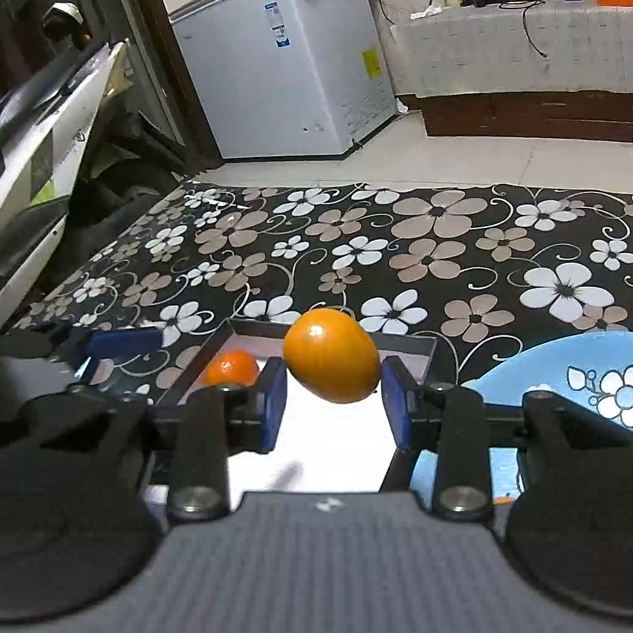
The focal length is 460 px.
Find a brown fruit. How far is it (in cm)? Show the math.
Position in the image: (328, 351)
Edges: (296, 320), (369, 393)
Apparent size = √((369 - 296)² + (393 - 320)²) = 103 px
Actual size ≈ 3.3 cm
Depth = focal length × actual size / apparent size = 460 × 3.3 / 103 = 14.7 cm
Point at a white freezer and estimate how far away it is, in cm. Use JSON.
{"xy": [284, 60], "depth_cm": 175.9}
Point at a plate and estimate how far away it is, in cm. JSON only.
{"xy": [611, 371], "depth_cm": 23.2}
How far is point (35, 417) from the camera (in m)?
0.16
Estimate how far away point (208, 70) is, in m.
2.03
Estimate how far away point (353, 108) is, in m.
1.94
